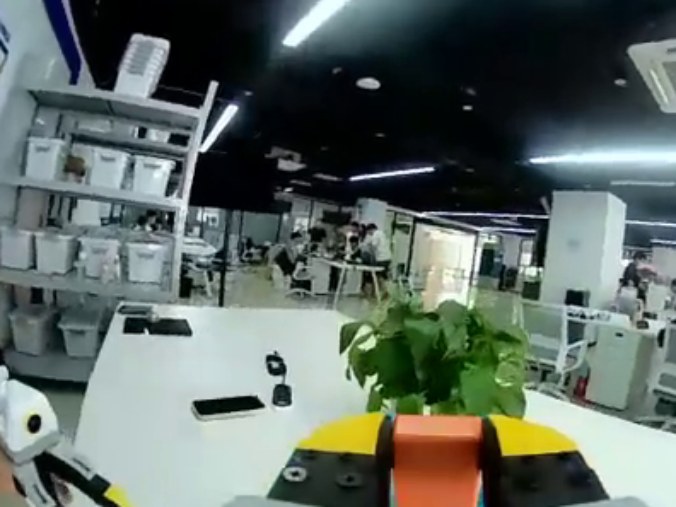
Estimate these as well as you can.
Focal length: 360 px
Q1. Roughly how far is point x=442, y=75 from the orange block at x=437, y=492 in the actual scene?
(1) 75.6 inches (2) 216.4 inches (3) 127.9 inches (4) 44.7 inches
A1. (3) 127.9 inches

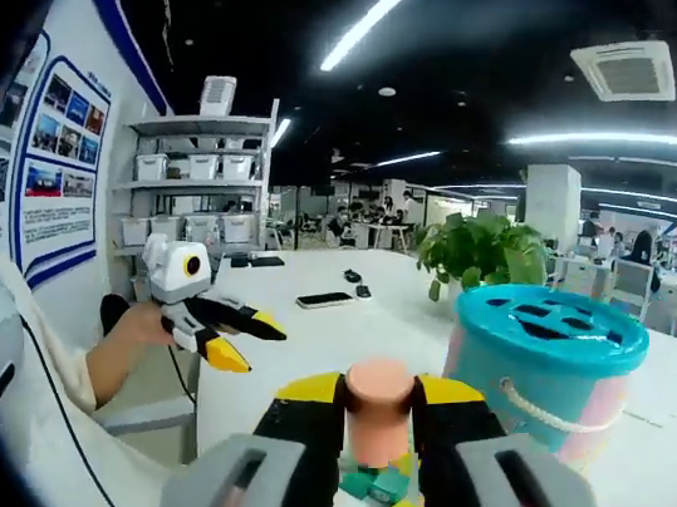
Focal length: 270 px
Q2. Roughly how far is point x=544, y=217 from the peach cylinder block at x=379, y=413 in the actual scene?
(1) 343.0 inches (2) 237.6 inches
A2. (2) 237.6 inches

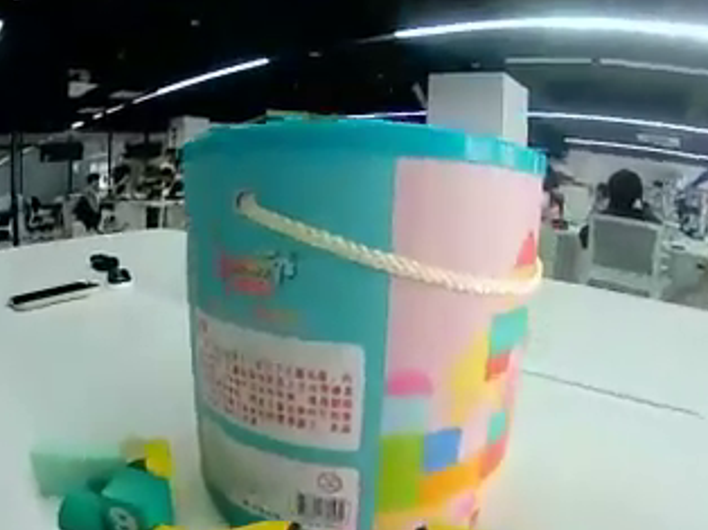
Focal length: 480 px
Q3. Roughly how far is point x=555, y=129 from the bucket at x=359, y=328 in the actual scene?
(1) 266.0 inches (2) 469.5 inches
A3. (1) 266.0 inches

